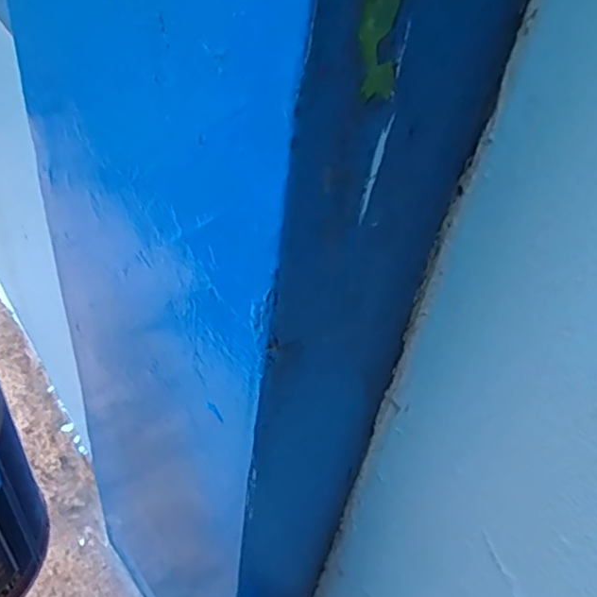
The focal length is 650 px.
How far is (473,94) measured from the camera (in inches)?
7.84

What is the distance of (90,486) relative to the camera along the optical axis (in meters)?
0.78

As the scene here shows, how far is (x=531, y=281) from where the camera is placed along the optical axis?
0.22m

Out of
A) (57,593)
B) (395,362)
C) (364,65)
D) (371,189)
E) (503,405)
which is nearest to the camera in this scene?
(364,65)

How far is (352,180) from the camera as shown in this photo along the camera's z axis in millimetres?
186

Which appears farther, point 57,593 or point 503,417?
point 57,593

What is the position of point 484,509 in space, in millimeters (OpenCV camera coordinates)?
(74, 87, 281)

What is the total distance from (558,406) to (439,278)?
59mm

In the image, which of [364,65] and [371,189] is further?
[371,189]

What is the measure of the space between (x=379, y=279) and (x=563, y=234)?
0.06 metres

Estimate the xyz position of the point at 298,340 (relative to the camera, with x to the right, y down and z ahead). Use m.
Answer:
(-0.001, 0.015, 0.224)

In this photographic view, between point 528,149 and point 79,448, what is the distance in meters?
0.75

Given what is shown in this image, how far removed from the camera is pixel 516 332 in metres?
0.24

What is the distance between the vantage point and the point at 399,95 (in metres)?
0.18

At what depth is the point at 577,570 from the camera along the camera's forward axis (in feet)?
0.82

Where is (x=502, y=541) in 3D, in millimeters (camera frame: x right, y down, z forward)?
(80, 100, 279)

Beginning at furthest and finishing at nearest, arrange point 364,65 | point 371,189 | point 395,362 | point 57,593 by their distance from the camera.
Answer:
point 57,593 → point 395,362 → point 371,189 → point 364,65

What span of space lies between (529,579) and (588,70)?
19.3 cm

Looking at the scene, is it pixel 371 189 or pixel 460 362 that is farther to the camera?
pixel 460 362

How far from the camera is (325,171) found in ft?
0.58

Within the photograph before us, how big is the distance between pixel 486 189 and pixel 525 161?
0.02 m

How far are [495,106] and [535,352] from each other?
81 millimetres

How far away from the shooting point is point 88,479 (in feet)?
2.58
